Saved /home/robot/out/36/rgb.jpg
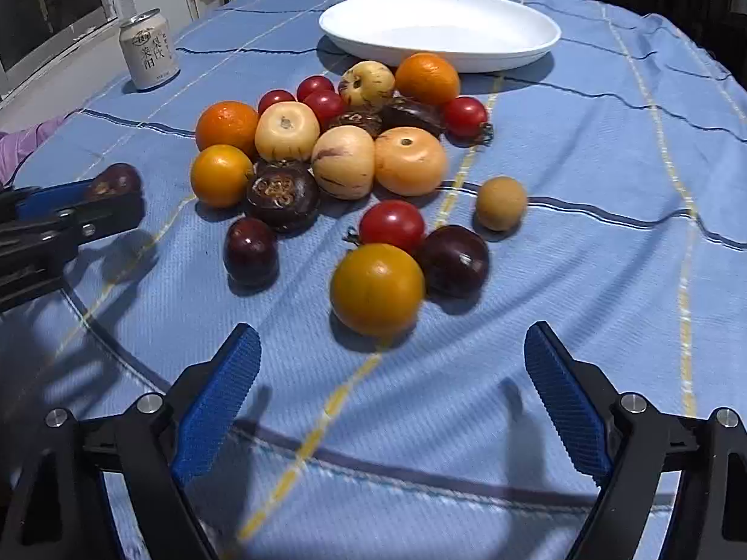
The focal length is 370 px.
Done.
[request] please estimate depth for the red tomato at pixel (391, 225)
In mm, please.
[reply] 168
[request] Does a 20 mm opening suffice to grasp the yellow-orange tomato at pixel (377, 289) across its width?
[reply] no
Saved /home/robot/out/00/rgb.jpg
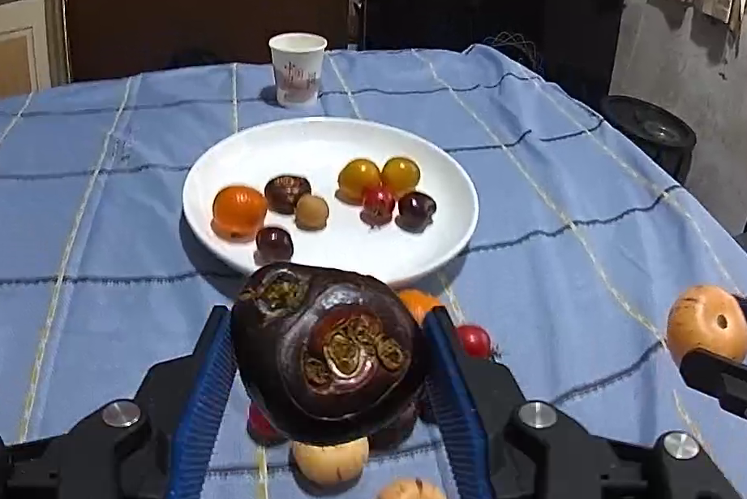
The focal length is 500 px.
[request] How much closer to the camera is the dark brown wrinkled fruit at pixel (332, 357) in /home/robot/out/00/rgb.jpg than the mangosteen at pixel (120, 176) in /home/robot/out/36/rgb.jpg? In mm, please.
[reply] 49
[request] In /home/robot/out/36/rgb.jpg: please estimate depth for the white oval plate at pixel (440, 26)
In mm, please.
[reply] 398
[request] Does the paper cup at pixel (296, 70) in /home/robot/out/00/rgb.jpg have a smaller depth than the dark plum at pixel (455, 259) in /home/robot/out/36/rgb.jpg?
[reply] no
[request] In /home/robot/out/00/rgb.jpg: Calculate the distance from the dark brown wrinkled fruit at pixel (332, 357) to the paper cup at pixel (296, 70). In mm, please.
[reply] 542
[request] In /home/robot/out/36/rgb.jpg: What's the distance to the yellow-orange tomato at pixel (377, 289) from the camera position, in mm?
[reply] 136
